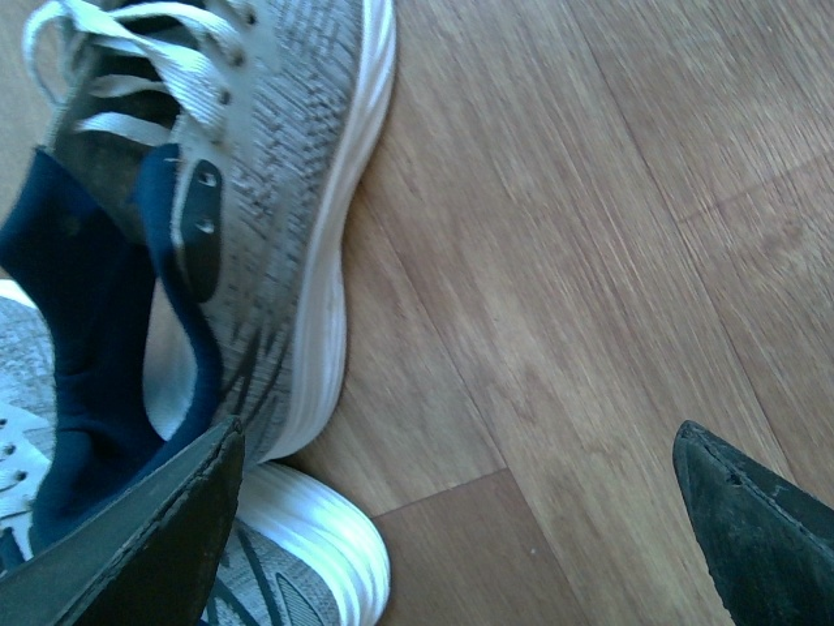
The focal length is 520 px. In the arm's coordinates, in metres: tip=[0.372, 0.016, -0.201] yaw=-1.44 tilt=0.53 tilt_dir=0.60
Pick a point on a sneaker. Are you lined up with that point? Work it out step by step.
Sneaker: pixel (172, 231)
Spot straight below the gripper: (511, 355)
Offset right in the picture: about -0.075 m
Offset up in the picture: about 0.041 m
Picture right, in the arm's axes = (cos(yaw), sin(yaw)) = (cos(-1.44), sin(-1.44)) = (0.130, -0.991)
Picture up, in the arm's axes = (-sin(yaw), cos(yaw)) = (0.991, 0.130)
Move = offset right * picture right + offset up * picture up = -0.075 * (0.130, -0.991) + 0.041 * (0.991, 0.130) = (0.031, 0.080) m
New position = tip + move = (0.372, 0.016) + (0.031, 0.080) = (0.403, 0.096) m
Distance to move = sqrt(0.031^2 + 0.080^2) = 0.086 m
Lined up (within 0.02 m)? 0.086 >= 0.02, so no
